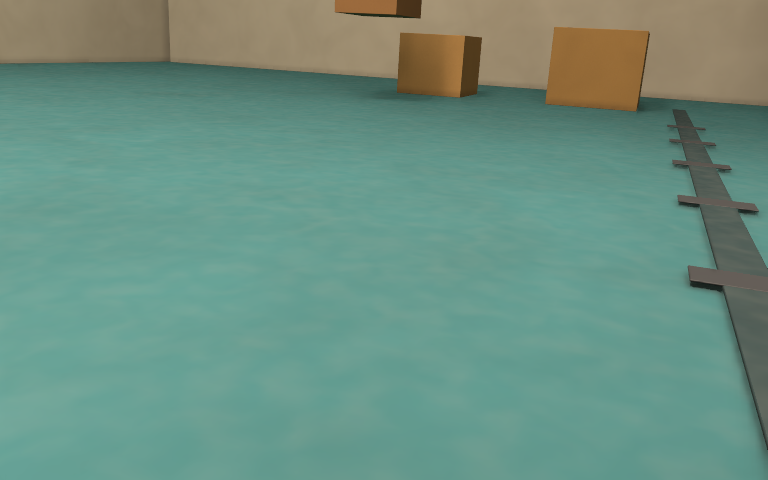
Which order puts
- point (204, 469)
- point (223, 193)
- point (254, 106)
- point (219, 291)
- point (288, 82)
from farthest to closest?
point (288, 82) → point (254, 106) → point (223, 193) → point (219, 291) → point (204, 469)

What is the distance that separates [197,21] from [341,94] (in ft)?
8.613

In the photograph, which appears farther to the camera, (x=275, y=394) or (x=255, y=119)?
(x=255, y=119)

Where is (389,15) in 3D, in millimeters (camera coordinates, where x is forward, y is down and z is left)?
(2870, -960, -24)

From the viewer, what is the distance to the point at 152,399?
483 mm

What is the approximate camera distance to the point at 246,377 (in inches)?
20.52

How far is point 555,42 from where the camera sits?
3.176 metres

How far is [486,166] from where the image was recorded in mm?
1491

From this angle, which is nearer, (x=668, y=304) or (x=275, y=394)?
(x=275, y=394)

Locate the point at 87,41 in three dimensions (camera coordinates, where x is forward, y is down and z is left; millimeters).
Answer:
(4684, -1386, 2070)

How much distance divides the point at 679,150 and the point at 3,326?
1801 millimetres

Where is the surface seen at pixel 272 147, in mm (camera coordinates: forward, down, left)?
(1589, -219, 264)

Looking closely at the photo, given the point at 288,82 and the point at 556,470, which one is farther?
the point at 288,82

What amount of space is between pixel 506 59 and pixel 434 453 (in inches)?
170.17

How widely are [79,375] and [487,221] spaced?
0.657 meters

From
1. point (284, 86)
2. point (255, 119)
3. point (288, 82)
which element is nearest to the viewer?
point (255, 119)

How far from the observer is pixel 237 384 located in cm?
51.0

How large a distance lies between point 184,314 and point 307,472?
27.0 cm

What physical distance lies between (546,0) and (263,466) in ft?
14.319

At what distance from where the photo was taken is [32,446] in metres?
0.422

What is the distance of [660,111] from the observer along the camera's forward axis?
3207 millimetres

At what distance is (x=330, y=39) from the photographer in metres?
4.891

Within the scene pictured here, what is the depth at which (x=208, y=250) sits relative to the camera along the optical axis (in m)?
0.818
